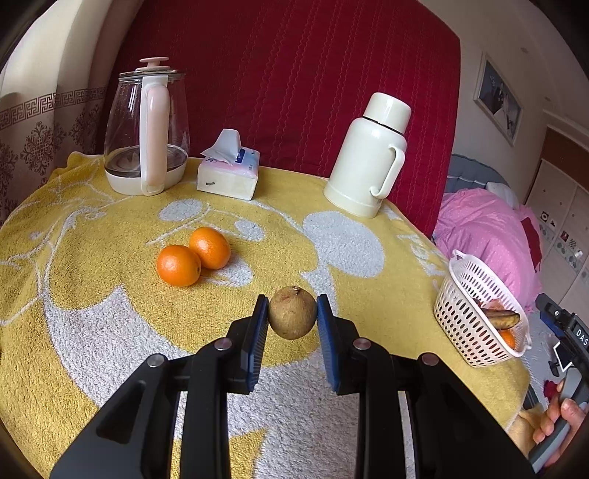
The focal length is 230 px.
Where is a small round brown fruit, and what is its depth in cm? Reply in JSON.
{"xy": [293, 317], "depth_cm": 10.6}
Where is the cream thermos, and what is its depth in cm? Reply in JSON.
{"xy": [372, 155], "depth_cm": 37.1}
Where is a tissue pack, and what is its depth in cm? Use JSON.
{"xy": [228, 173], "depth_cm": 32.4}
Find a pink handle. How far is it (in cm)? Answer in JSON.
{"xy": [151, 129], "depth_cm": 19.5}
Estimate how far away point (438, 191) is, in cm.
108.2
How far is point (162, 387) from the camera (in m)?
0.055
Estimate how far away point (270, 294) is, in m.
0.216
